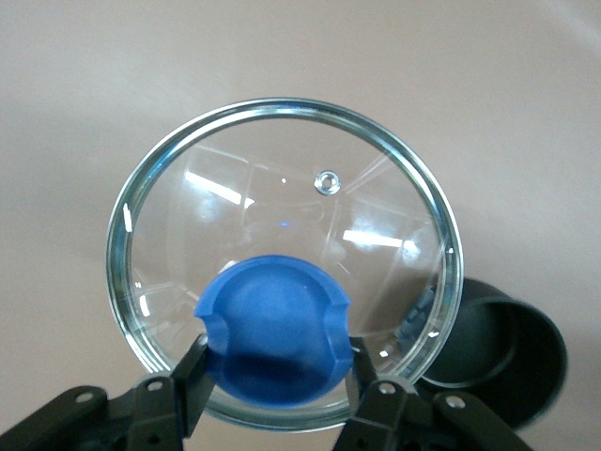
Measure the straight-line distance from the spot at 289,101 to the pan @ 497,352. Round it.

roughly 45 cm

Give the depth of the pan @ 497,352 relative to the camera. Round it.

roughly 47 cm

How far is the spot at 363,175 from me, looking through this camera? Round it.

roughly 42 cm

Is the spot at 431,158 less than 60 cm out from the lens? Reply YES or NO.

YES

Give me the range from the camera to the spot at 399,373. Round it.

roughly 19 cm

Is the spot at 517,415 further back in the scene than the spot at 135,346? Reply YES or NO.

YES

